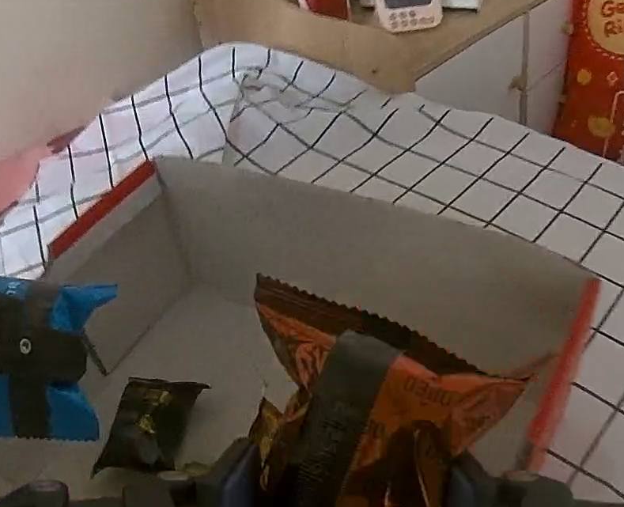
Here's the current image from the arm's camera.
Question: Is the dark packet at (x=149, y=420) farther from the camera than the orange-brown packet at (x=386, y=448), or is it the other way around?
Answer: The dark packet is more distant.

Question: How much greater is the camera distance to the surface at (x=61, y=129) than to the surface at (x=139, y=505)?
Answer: Roughly 586 millimetres farther from the camera.

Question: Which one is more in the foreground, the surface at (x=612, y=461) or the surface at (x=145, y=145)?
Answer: It's the surface at (x=612, y=461).

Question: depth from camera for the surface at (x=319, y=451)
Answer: The depth is 118 millimetres.

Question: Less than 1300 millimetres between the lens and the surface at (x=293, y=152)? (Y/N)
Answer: Y.

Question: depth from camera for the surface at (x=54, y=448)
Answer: Somewhere near 329 millimetres.

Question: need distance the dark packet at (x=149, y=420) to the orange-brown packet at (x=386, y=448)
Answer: Roughly 219 millimetres.

